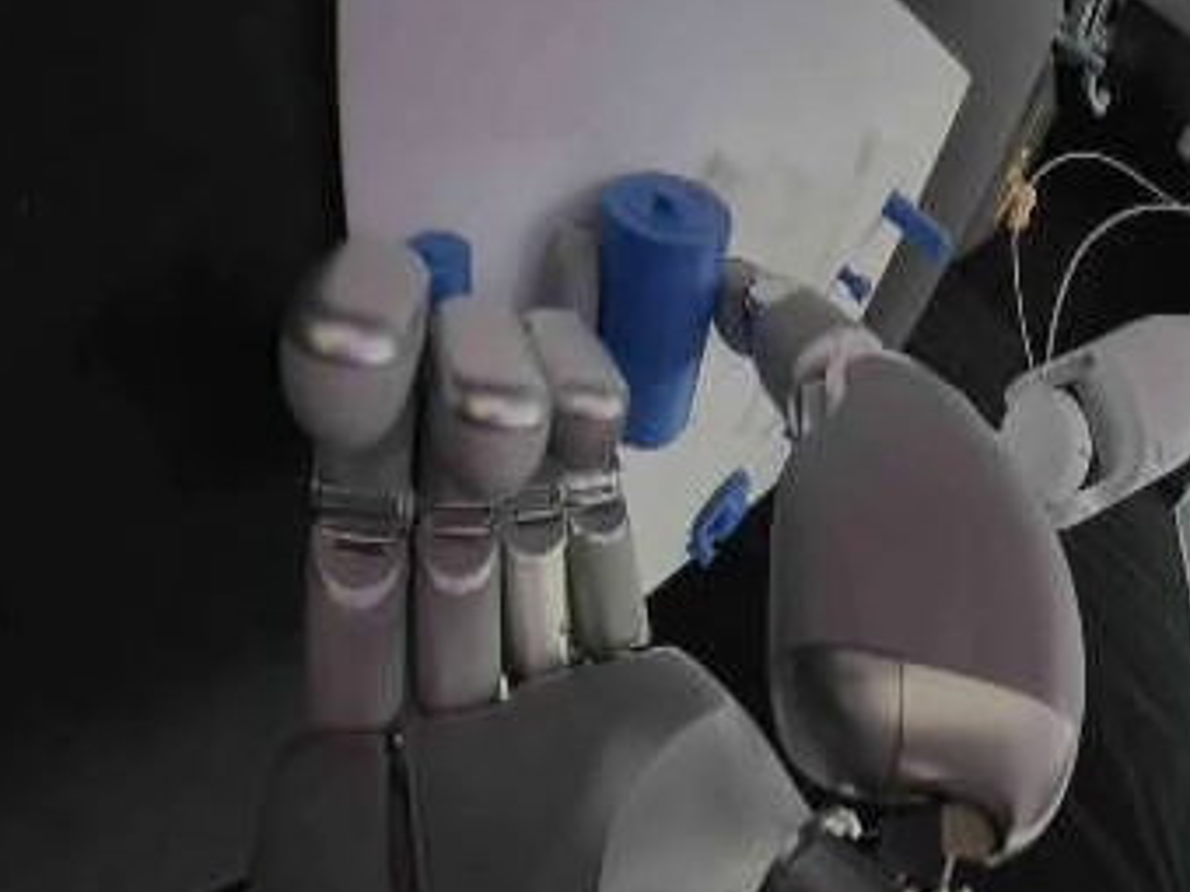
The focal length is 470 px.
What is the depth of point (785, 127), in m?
0.16
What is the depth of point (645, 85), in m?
0.11
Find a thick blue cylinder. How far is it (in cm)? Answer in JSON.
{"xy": [659, 236], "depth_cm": 10.6}
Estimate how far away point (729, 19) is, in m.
0.12
